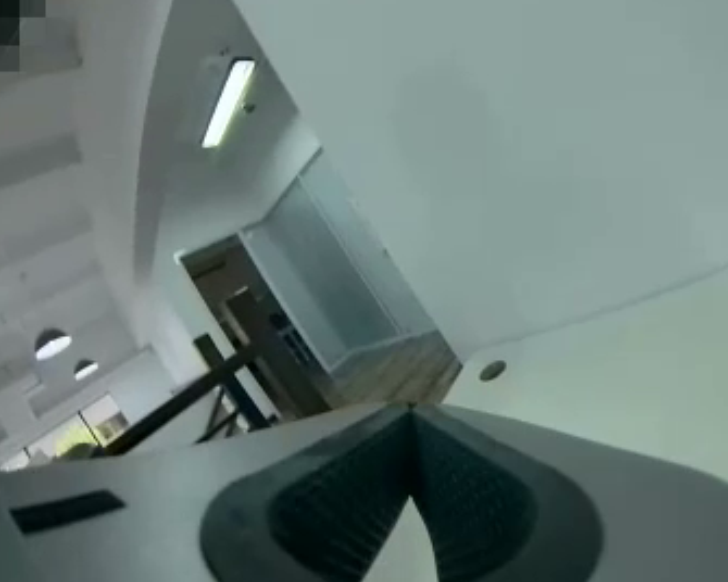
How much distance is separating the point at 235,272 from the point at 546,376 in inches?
188.23

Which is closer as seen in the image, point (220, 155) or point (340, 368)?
point (220, 155)

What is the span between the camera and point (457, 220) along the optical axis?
0.57 m

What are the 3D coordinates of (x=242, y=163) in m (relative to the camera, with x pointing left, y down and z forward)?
(1.549, -1.539, 3.838)

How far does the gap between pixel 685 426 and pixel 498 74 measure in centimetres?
51.1

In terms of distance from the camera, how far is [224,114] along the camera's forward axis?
102.74 inches

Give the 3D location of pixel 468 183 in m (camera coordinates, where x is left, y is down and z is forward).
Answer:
(-0.178, -0.184, 0.524)

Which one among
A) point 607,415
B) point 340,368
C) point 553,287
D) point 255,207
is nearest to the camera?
point 607,415

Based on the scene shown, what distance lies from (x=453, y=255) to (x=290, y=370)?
4.574ft

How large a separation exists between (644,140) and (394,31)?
1.436ft

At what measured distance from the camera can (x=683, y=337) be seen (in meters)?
0.31

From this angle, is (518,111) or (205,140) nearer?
(518,111)

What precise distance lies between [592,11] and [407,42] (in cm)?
29.6

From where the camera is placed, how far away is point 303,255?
448.7cm

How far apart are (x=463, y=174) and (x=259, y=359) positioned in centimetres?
150.3

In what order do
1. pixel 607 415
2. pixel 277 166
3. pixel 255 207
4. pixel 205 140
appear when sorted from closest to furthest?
pixel 607 415 < pixel 205 140 < pixel 277 166 < pixel 255 207

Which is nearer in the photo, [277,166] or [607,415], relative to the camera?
[607,415]

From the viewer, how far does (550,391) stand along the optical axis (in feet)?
1.42

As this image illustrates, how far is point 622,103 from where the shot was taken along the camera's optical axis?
1.017 feet

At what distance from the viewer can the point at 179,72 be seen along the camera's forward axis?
41.81 inches

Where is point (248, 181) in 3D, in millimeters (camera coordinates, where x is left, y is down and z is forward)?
(1525, -1389, 4070)

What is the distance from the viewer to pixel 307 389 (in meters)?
1.82

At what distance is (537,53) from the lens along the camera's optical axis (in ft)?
1.13
